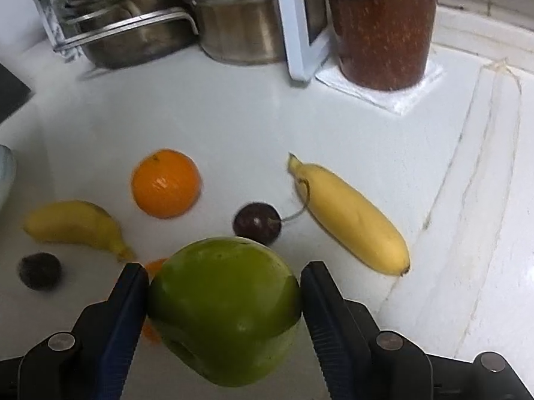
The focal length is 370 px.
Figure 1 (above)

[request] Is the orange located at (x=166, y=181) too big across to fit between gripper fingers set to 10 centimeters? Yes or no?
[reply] No
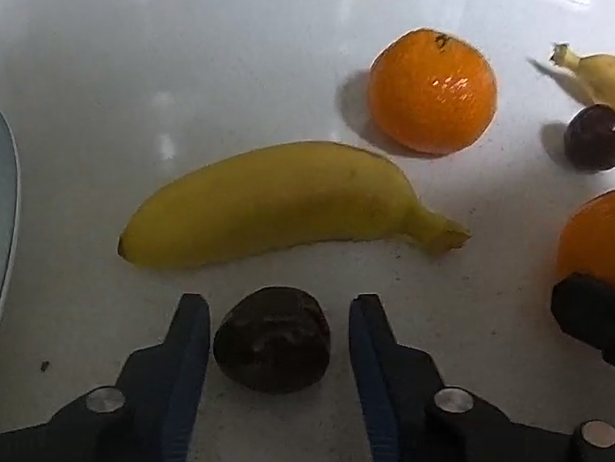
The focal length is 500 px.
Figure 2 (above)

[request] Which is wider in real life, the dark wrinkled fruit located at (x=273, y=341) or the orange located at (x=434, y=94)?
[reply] The orange
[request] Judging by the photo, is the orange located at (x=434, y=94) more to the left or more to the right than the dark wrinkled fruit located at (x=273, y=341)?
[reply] Right
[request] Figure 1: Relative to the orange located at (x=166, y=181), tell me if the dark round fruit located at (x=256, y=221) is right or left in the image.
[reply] Right
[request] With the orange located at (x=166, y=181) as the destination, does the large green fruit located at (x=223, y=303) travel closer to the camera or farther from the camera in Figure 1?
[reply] Farther
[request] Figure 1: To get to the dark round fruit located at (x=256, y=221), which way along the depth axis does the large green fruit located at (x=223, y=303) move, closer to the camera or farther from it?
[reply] Farther
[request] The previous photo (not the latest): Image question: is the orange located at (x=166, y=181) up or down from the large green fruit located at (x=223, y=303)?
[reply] Up
